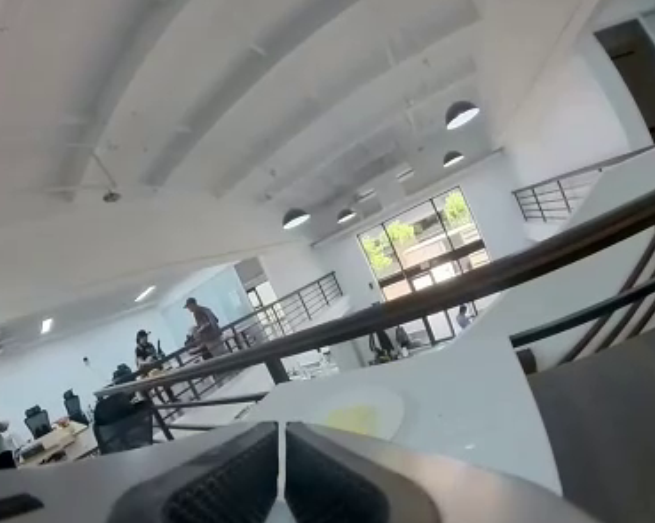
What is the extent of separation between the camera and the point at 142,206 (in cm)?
386.9

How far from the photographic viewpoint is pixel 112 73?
6.051ft

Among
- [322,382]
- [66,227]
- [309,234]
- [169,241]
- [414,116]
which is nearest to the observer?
[322,382]

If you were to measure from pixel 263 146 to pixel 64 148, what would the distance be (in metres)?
3.110

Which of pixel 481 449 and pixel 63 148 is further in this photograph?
pixel 63 148

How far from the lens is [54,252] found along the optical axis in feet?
8.370

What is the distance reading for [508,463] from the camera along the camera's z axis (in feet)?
0.532

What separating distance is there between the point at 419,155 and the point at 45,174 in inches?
288.75

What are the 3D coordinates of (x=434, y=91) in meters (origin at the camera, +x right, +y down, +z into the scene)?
(2.054, -3.202, 4.674)

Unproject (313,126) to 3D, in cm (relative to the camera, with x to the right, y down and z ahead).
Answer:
(-19.6, -233.4, 448.8)

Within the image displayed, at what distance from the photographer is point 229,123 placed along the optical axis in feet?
11.839

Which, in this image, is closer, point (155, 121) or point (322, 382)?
point (322, 382)

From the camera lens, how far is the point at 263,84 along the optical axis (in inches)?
126.22

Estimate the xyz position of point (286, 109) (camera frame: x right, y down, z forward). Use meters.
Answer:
(-0.567, -2.378, 3.924)

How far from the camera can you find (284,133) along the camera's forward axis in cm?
448.5

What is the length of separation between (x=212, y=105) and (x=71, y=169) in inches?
78.89

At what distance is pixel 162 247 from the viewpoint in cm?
410.8

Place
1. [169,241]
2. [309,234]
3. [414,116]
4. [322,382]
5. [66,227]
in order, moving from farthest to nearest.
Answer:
[309,234] > [414,116] > [169,241] > [66,227] > [322,382]

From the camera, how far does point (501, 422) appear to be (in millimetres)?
210

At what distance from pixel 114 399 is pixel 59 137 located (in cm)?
280.9

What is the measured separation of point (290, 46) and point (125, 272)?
3895 mm

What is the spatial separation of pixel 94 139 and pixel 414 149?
6529mm
